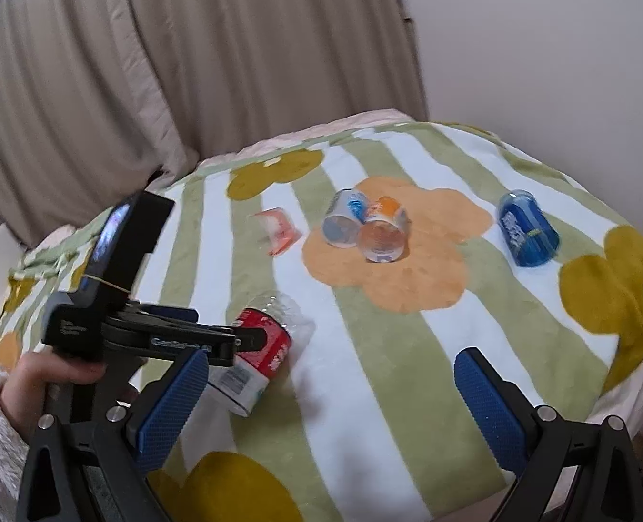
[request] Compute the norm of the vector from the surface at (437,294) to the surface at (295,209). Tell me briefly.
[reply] Looks like 280 mm.
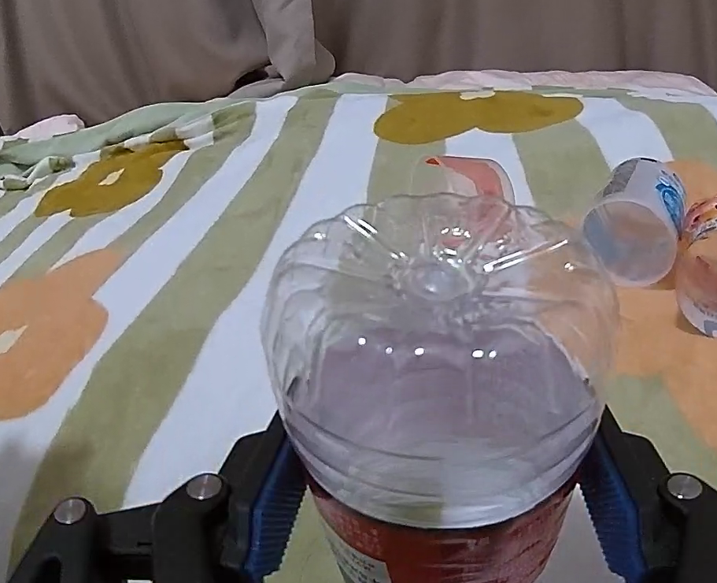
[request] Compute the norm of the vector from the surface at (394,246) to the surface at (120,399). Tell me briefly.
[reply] Looks like 202 mm.
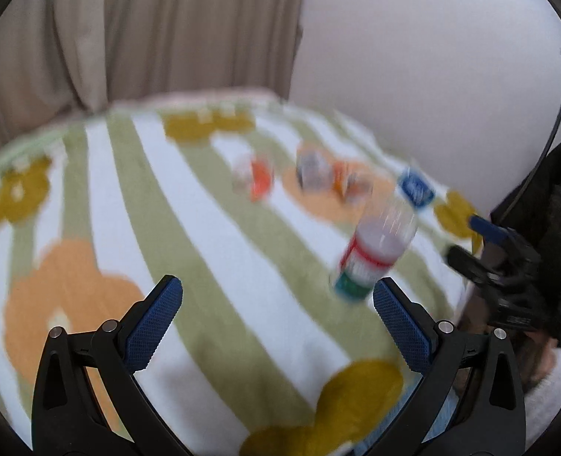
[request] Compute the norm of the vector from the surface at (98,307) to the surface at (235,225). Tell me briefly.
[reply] Looks like 199 mm.
